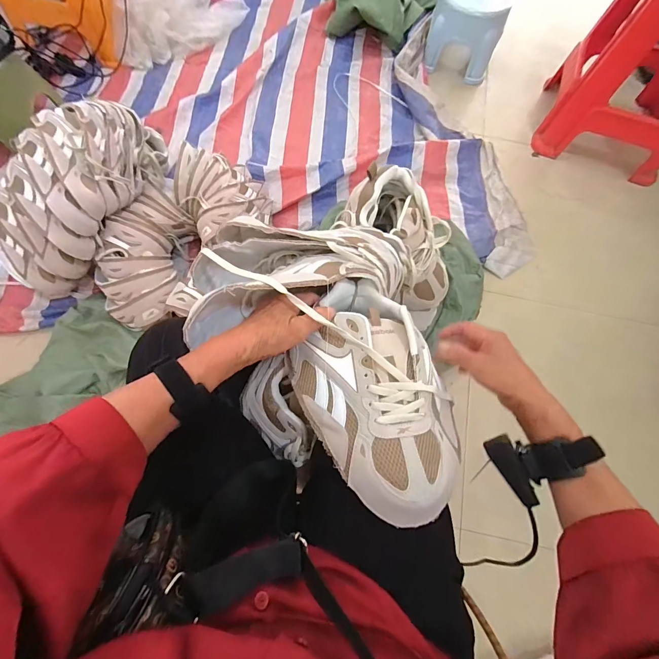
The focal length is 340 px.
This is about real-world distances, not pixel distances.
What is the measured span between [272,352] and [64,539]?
0.21 metres

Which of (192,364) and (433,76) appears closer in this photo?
(192,364)

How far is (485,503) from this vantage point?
2.451 ft

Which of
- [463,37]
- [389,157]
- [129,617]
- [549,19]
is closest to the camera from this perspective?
[129,617]

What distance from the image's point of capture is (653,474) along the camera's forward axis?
873 millimetres

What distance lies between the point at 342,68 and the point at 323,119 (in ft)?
0.92

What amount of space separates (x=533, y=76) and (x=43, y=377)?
194.5cm

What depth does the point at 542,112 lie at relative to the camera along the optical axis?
1297 mm

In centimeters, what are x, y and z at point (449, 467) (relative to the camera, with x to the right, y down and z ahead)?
(12.5, 14.3, 35.4)

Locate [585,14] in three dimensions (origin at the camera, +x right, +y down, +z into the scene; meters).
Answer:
(1.196, -1.470, 1.595)

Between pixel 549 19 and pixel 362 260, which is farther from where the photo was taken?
pixel 549 19

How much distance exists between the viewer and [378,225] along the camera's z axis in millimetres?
612

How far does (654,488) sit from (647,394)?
0.24 meters

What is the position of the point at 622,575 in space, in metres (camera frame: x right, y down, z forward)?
(0.221, 0.186, 0.257)

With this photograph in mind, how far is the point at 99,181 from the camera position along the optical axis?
71.8cm

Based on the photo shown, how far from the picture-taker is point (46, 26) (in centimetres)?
123.6

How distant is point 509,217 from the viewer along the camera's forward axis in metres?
1.04

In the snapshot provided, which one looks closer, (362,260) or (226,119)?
(362,260)

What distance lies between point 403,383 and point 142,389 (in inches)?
9.82

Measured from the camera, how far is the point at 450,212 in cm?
106.5

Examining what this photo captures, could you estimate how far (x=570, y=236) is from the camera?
3.890 feet

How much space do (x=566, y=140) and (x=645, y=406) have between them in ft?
2.81

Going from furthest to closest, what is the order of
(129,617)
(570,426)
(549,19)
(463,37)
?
(549,19) → (463,37) → (570,426) → (129,617)
